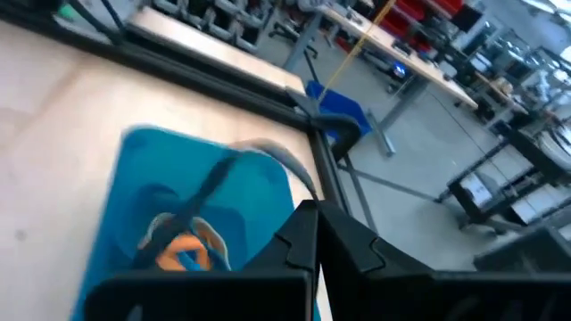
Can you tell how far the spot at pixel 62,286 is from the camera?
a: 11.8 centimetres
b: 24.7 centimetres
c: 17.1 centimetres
c: 17.1 centimetres
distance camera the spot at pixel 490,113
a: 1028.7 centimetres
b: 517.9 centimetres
b: 517.9 centimetres
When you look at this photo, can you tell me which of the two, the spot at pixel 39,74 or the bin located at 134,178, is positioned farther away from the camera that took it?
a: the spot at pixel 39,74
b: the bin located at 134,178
a: the spot at pixel 39,74
